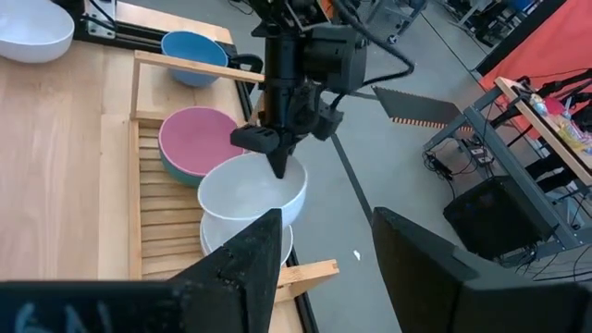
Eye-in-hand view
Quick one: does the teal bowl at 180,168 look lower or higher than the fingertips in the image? In the image, the teal bowl at 180,168 appears higher than the fingertips.
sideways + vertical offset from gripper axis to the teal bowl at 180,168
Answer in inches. Aligning the claw with the teal bowl at 180,168 in the end effector's frame takes 8.0 in to the left and 4.6 in down.
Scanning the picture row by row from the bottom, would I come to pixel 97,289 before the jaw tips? Yes.
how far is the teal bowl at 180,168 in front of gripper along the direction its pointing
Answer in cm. The teal bowl at 180,168 is 36.2 cm ahead.
